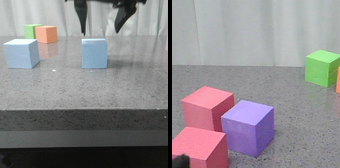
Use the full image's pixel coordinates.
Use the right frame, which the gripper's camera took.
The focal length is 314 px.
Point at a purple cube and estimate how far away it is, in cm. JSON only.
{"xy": [248, 126], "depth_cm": 45.9}
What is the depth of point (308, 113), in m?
0.602
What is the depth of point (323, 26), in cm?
75.2
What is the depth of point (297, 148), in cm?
50.8
